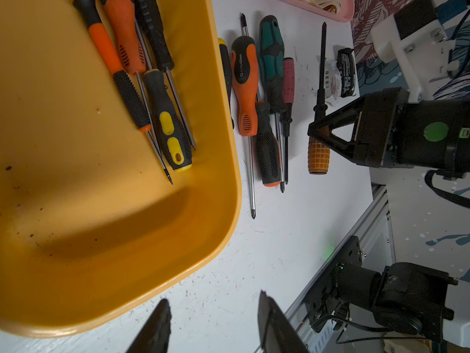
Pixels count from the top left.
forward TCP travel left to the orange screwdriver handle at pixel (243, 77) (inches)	7.7
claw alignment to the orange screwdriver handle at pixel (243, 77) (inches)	right: 1.2; up: 3.3
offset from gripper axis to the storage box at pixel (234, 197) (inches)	right: 0.6; up: 0.1
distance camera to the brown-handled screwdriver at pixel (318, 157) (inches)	10.6
